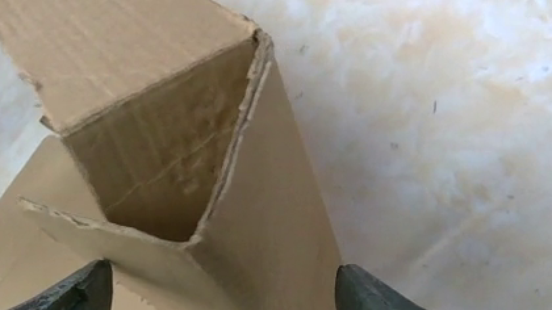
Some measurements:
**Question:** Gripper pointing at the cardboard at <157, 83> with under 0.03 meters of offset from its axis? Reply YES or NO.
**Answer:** NO.

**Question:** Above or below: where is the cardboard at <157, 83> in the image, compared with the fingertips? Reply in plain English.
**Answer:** The cardboard at <157, 83> appears above the fingertips in the image.

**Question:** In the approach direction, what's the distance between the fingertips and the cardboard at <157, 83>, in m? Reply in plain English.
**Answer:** It's 0.025 meters.

